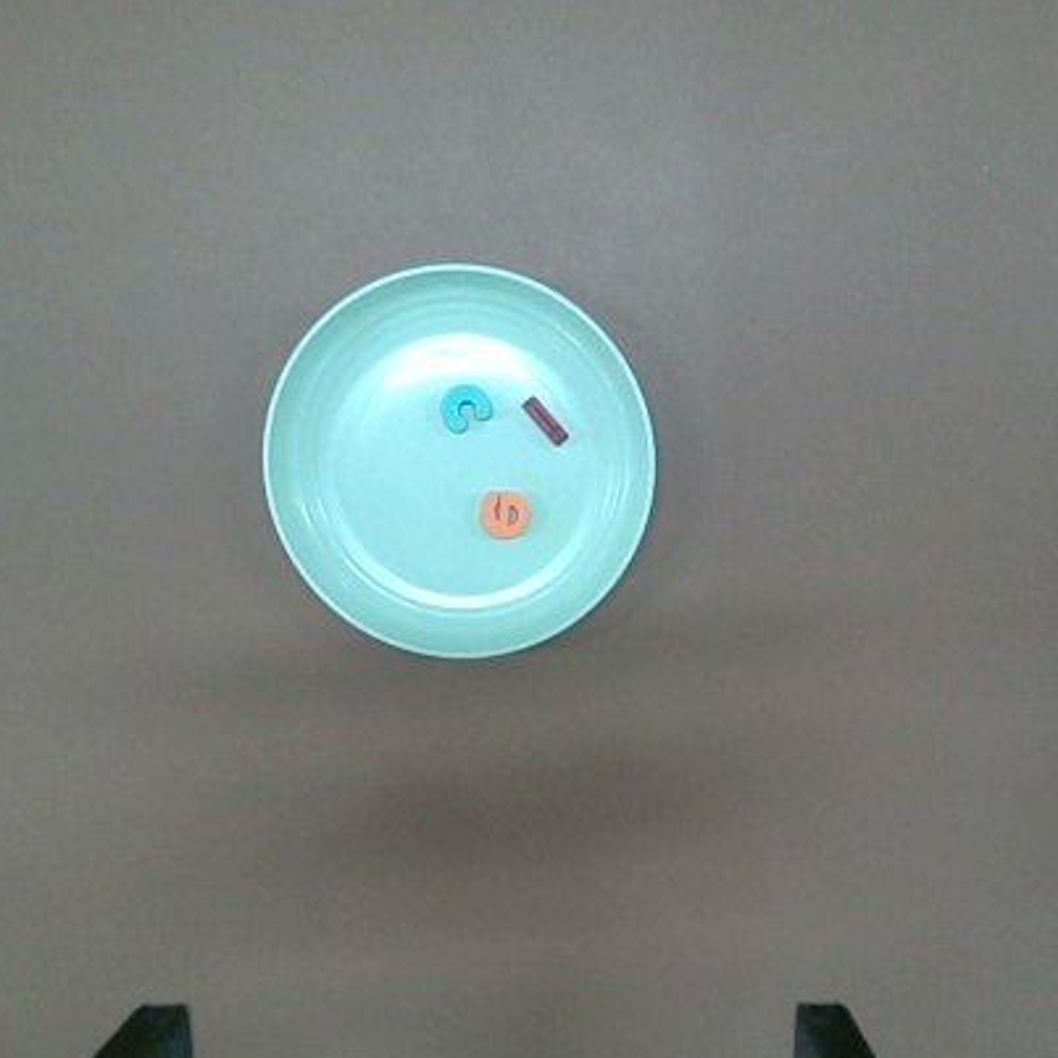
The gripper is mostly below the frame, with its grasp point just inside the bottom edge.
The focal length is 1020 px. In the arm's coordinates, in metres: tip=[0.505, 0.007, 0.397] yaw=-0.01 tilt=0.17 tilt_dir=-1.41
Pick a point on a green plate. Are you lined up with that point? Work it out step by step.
Green plate: pixel (385, 469)
Going straight down, the gripper lands at: (518, 569)
Offset right in the image ≈ -0.068 m
Offset up in the image ≈ 0.054 m
Image right, in the arm's axes = (cos(yaw), sin(yaw)) = (cos(-0.01), sin(-0.01)) = (1.000, -0.010)
Image up, in the arm's axes = (-sin(yaw), cos(yaw)) = (0.010, 1.000)
Move = offset right * image right + offset up * image up = -0.068 * (1.000, -0.010) + 0.054 * (0.010, 1.000) = (-0.067, 0.055) m
Goal = tip + move = (0.505, 0.007) + (-0.067, 0.055) = (0.438, 0.062) m
Length of the move = sqrt((-0.067)^2 + 0.055^2) = 0.087 m
Lined up (within 0.02 m)? 0.087 >= 0.02, so no
